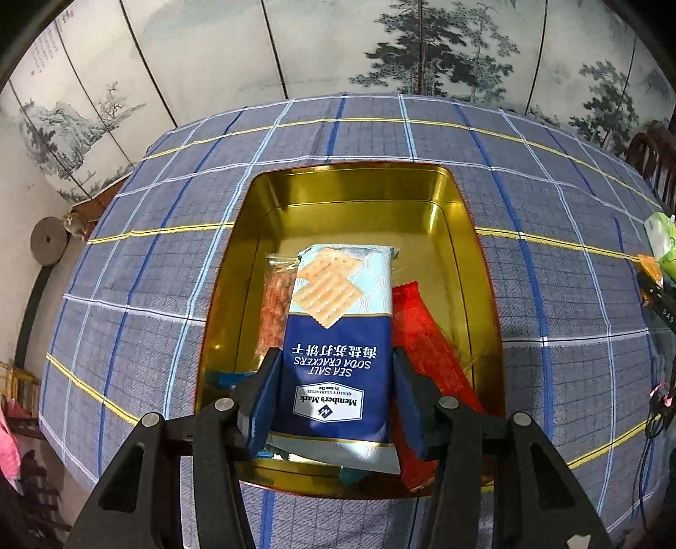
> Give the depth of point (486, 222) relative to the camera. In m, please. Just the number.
0.221
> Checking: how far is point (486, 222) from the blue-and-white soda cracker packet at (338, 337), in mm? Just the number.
203
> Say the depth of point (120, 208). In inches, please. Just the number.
12.8
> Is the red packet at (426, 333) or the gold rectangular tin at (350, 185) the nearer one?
red packet
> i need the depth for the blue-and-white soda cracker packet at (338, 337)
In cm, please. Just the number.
11.0
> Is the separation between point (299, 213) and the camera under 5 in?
no
